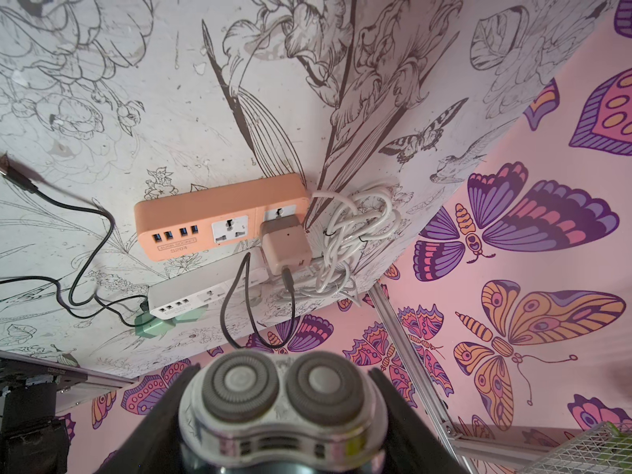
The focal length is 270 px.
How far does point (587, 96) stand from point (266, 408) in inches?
18.21

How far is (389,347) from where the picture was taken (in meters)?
0.824

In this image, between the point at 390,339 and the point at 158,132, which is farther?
the point at 390,339

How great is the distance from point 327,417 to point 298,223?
0.709ft

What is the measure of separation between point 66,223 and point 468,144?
1.493ft

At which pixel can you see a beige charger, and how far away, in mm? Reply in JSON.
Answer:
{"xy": [285, 245], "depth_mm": 253}

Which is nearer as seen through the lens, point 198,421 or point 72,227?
point 198,421

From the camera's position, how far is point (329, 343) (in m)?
0.799

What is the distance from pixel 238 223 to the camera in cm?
24.6

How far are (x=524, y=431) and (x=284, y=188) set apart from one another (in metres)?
0.622

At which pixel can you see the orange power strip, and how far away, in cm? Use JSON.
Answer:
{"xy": [220, 217], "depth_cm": 22.8}

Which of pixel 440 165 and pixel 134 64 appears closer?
pixel 134 64

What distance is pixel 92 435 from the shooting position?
0.589m

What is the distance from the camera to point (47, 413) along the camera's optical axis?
372mm

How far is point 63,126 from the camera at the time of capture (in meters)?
0.144

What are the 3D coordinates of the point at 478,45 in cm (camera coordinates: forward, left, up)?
(24.5, -13.7, 15.4)

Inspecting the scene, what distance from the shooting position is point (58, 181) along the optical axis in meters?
0.169

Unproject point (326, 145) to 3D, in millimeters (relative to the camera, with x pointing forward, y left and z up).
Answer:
(259, -8, 83)

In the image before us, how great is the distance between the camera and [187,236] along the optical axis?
0.228m
